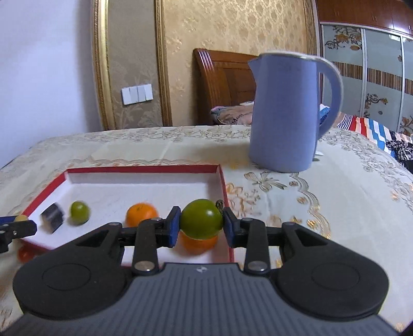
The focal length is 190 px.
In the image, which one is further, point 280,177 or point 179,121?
point 179,121

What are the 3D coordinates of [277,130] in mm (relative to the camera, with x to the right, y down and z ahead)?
(143, -62, 338)

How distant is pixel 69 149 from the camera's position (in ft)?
1.75

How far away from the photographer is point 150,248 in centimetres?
6.9

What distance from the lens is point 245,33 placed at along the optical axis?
52.39 inches

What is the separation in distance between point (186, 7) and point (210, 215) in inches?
53.46

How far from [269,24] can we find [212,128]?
1.68 metres

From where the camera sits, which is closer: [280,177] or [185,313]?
[185,313]

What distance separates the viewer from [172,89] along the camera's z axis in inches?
44.15

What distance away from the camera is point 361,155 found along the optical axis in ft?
1.30

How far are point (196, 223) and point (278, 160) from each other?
282 mm

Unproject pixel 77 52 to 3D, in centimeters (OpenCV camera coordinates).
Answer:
(-65.0, -58.3, 73.3)

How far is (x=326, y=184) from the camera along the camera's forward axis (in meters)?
0.30

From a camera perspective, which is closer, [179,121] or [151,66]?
[151,66]

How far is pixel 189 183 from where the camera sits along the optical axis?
329 mm

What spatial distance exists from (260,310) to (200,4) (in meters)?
1.50

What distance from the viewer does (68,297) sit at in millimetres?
34

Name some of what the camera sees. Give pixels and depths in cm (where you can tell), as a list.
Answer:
- small red fruit (26, 254)
- larger green fruit (201, 219): 12.1 cm
